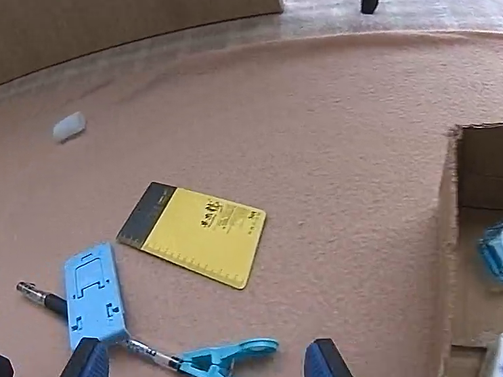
Starting at the middle of the photo, does the path to the small white block at [69, 126] head away from or towards the right border?
a: towards
b: away from
b: away from
If a divider is placed between the small white block at [69, 126] and the yellow notepad at [200, 237], on which side of it in the image does the small white block at [69, 126] end up, left or right?
a: left
b: right
a: left
If a crop box centered on the teal clip at [227, 365] were slid until it was centered on the black pen at [47, 301], would it slide right or left?
a: right
b: left
b: left
